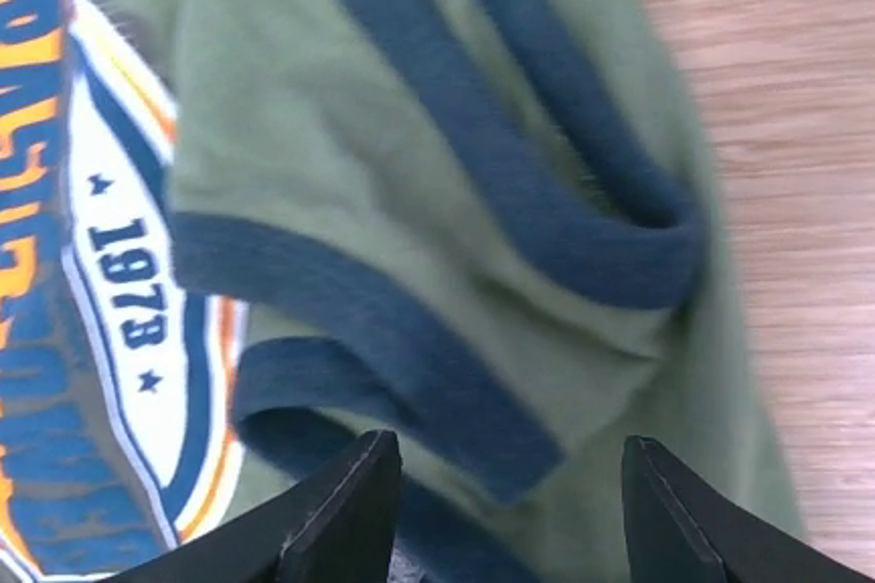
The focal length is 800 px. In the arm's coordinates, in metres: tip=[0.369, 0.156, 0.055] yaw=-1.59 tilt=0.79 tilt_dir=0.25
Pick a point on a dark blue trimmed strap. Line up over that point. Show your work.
Dark blue trimmed strap: at (641, 264)
Where the gripper would land: (538, 426)
Offset right in the picture ≈ 0.021 m
Offset up in the picture ≈ 0.036 m
Picture right, in the arm's axes = (cos(yaw), sin(yaw)) = (cos(-1.59), sin(-1.59)) = (-0.019, -1.000)
Picture up, in the arm's axes = (-sin(yaw), cos(yaw)) = (1.000, -0.019)
Move = offset right · picture right + offset up · picture up = 0.021 · (-0.019, -1.000) + 0.036 · (1.000, -0.019) = (0.036, -0.022) m
New position = tip + move = (0.369, 0.156) + (0.036, -0.022) = (0.405, 0.134) m
Distance to move = √(0.036² + (-0.022)²) = 0.042 m
Lined up before moving (within 0.02 m)? 0.042 ≥ 0.02, so no
